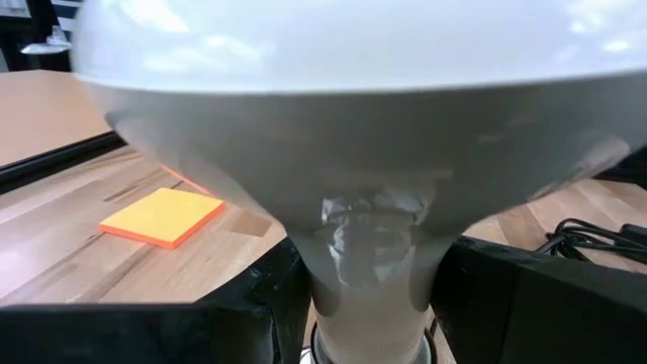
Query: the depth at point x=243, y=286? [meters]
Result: 0.065 meters
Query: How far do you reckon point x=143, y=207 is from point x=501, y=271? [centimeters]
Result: 30.9 centimeters
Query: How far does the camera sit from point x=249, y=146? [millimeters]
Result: 52 millimeters
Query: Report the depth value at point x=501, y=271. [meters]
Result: 0.066 meters
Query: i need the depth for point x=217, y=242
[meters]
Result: 0.271 meters
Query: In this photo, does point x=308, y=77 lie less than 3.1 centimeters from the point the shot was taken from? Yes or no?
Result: No
